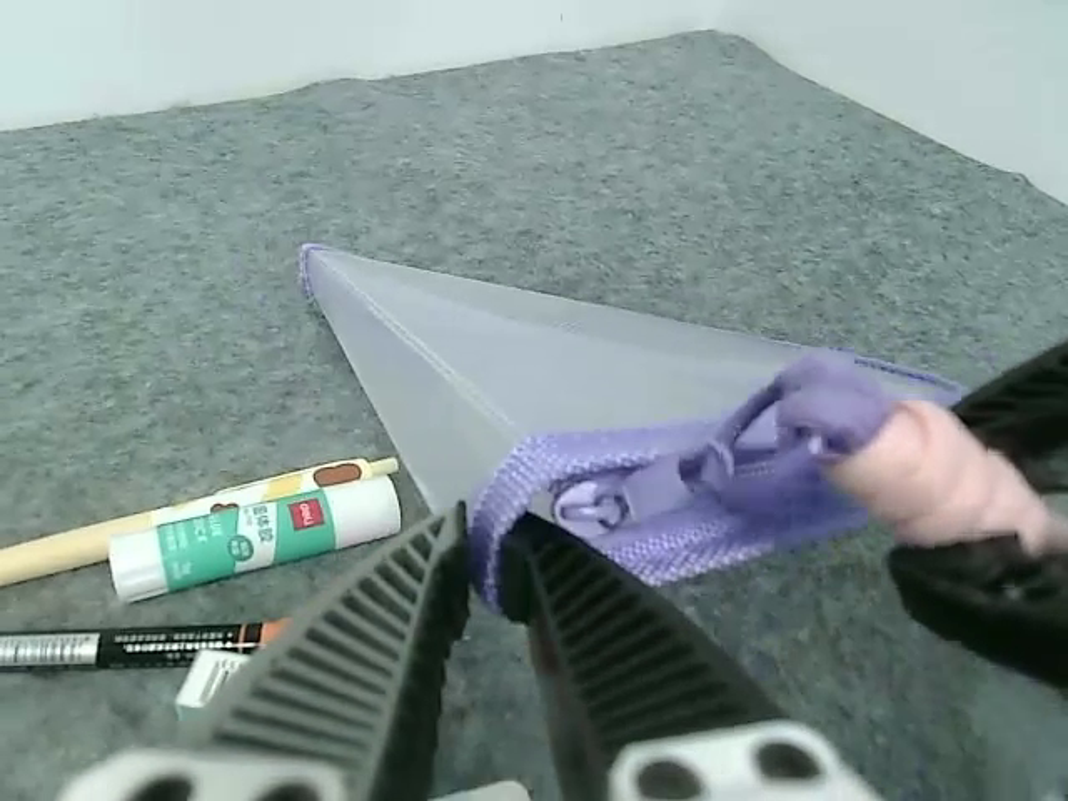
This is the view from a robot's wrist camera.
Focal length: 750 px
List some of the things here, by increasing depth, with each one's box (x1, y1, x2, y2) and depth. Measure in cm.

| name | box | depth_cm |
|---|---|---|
| white eraser | [175, 649, 250, 719] | 19.1 |
| black marker pen | [0, 619, 287, 673] | 20.1 |
| white green glue stick | [108, 476, 400, 602] | 21.1 |
| beige pen | [0, 457, 399, 587] | 22.1 |

